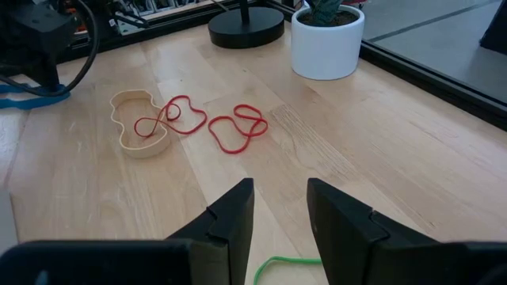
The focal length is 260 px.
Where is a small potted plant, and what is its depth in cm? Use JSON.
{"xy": [328, 23], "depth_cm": 34.4}
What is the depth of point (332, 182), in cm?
23.9
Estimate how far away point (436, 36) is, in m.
2.228
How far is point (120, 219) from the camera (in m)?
0.233
